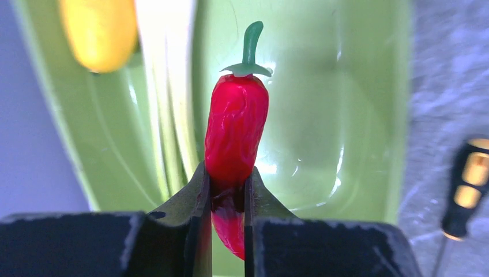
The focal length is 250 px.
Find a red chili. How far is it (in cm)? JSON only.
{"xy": [238, 112], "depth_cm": 9.8}
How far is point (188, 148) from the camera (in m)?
0.267
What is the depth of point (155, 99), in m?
0.258
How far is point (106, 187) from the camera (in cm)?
25.8
